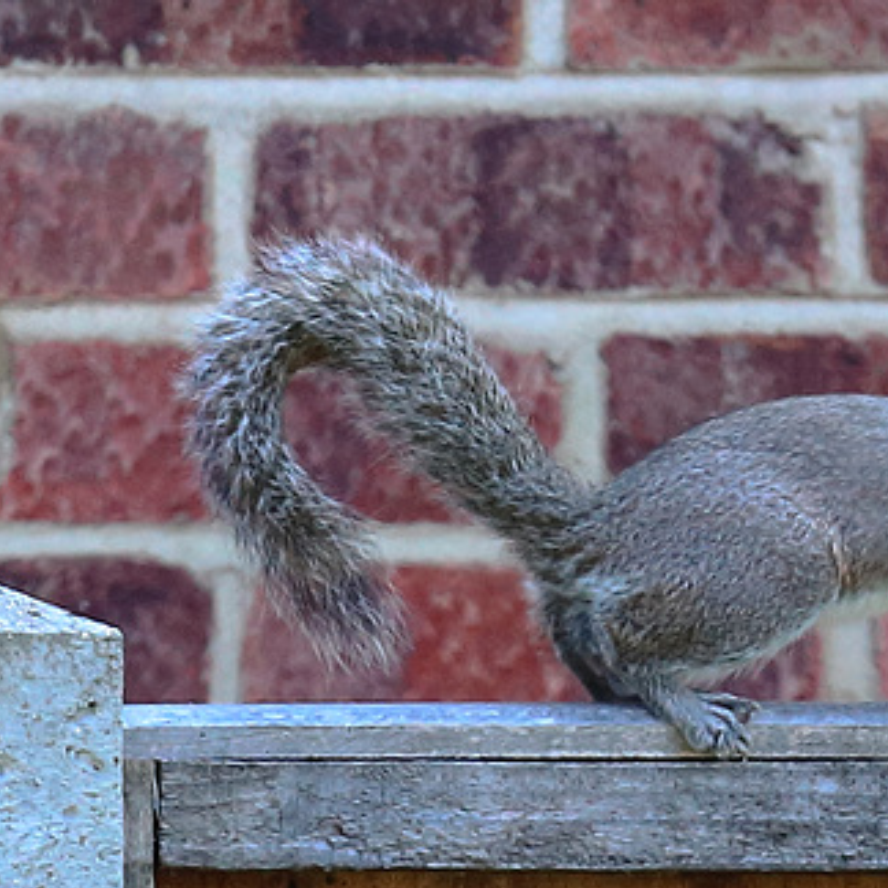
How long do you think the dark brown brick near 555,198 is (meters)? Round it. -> 0.2 m.
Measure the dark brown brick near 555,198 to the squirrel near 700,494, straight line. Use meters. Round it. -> 0.2 m.
